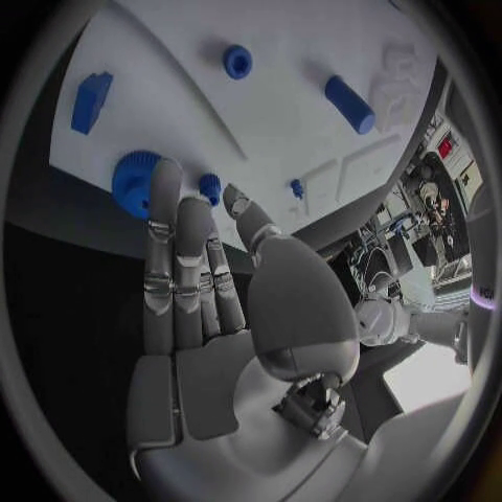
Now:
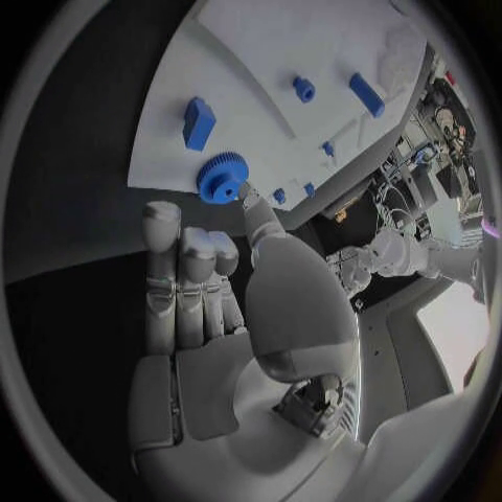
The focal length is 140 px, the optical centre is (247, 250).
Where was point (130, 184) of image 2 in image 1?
[51, 161]
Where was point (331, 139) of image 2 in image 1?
[301, 178]
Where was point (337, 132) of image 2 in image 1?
[310, 170]
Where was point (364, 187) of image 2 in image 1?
[340, 248]
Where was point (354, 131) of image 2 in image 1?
[332, 175]
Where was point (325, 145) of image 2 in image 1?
[294, 184]
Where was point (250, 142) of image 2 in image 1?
[180, 147]
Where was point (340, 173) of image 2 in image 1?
[313, 226]
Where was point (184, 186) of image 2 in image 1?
[101, 182]
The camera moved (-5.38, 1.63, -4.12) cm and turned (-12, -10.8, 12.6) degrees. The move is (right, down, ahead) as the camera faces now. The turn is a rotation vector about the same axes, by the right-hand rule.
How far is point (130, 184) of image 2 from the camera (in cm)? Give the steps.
Same point in image 1: (51, 161)
Lens distortion: too large to triangulate
Estimated depth ≈ 9.4 cm
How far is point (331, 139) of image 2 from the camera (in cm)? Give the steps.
Same point in image 1: (301, 178)
Lens distortion: too large to triangulate
Estimated depth ≈ 16.9 cm
